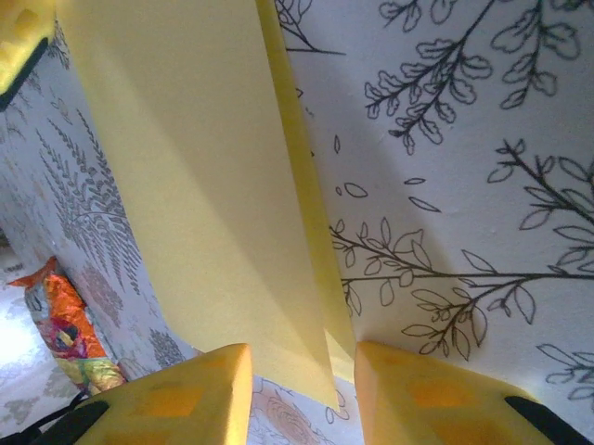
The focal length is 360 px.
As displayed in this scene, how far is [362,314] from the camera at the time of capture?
86 mm

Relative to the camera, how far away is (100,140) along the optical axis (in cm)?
14.3

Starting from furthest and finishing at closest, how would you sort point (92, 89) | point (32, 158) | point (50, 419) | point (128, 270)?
point (50, 419) → point (32, 158) → point (128, 270) → point (92, 89)

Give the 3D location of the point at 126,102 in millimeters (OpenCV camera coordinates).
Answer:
(-56, -39, 116)

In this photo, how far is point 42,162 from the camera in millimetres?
217

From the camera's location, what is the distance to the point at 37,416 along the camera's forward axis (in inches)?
24.25

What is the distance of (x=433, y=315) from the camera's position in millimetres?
73

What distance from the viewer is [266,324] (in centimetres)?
11.6

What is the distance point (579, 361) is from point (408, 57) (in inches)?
2.18

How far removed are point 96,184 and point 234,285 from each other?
0.318 ft

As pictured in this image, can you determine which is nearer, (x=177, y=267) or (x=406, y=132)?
(x=406, y=132)

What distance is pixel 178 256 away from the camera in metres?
0.139

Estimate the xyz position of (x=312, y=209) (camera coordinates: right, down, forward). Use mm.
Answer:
(3, -3, 82)

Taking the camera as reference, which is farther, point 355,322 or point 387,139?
point 355,322

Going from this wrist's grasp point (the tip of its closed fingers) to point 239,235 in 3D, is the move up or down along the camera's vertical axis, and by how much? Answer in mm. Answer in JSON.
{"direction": "up", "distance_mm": 32}

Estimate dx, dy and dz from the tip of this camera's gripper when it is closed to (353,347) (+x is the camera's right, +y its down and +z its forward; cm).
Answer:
(1.3, -0.3, 0.0)

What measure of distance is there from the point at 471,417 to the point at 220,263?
0.084 m

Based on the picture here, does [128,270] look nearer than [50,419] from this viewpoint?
Yes

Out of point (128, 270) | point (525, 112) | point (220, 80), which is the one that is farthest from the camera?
point (128, 270)

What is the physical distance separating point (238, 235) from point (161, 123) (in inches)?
1.59

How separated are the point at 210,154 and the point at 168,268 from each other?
7.1 cm

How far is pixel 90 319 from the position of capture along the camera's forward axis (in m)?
0.311

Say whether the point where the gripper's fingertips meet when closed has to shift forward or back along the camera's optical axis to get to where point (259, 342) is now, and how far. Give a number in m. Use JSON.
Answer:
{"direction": "forward", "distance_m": 0.031}

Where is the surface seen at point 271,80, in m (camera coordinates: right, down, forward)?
(-0.006, -0.029, 0.074)

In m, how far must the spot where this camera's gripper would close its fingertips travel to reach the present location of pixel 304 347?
0.015

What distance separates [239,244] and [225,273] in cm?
1.8

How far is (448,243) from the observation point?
0.209ft
